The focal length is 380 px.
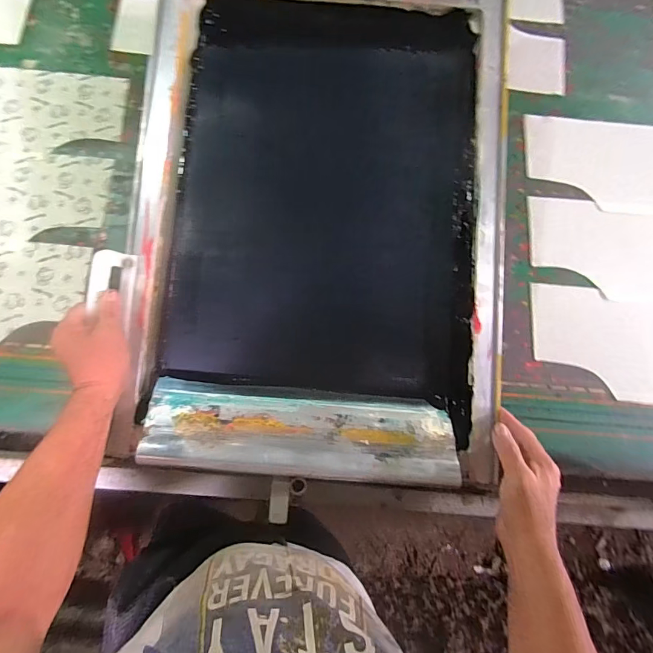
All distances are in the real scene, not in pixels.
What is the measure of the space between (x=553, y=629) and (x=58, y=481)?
51.3cm

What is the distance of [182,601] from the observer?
15.27 inches

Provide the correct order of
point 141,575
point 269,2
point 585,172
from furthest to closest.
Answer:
1. point 585,172
2. point 269,2
3. point 141,575

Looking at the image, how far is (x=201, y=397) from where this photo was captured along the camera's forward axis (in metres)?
0.52

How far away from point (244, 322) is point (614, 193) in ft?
2.12

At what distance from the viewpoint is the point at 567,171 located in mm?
678

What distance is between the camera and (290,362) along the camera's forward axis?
1.842ft

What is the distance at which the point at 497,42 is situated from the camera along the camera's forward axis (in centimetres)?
57.9

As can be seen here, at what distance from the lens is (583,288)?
0.66 meters

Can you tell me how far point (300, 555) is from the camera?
1.544 feet

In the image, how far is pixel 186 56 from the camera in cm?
53.9

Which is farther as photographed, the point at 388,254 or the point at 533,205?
the point at 533,205

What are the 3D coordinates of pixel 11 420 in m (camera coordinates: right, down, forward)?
(-0.464, 0.134, 0.530)

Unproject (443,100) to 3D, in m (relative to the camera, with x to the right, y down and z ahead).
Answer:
(0.180, -0.359, 0.592)

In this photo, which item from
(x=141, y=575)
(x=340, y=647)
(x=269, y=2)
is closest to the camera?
(x=340, y=647)

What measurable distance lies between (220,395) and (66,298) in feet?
0.94

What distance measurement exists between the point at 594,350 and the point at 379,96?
20.46 inches

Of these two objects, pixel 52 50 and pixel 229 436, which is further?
pixel 52 50

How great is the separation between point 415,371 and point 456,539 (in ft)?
3.99

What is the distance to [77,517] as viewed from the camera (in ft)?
1.30

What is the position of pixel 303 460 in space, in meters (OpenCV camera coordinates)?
(-0.033, 0.166, 0.500)

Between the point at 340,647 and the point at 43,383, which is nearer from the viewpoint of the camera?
the point at 340,647

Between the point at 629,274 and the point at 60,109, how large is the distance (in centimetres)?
98.0
